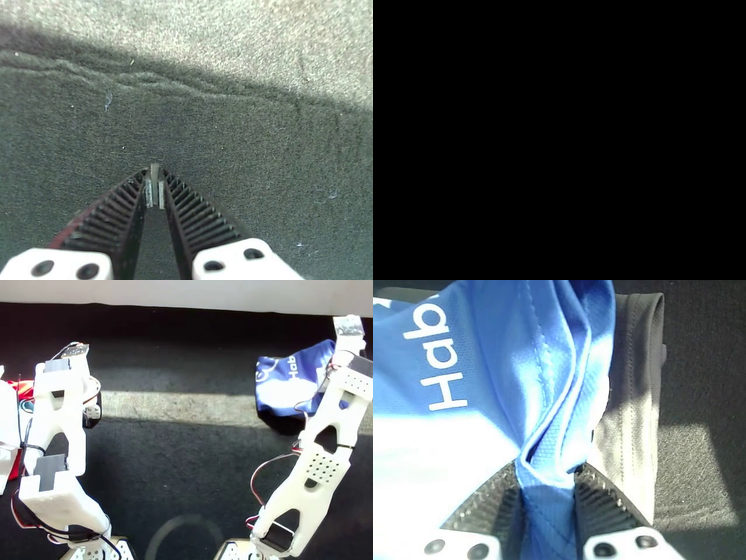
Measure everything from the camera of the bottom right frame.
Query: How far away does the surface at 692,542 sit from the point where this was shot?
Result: around 21.2 centimeters
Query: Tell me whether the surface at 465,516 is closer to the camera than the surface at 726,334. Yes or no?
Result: yes
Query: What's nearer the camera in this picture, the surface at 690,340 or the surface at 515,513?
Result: the surface at 515,513
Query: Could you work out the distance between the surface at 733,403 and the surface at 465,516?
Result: around 22.2 centimeters
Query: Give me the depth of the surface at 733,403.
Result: around 21.7 centimeters
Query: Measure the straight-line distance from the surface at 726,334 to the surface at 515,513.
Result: around 22.0 centimeters
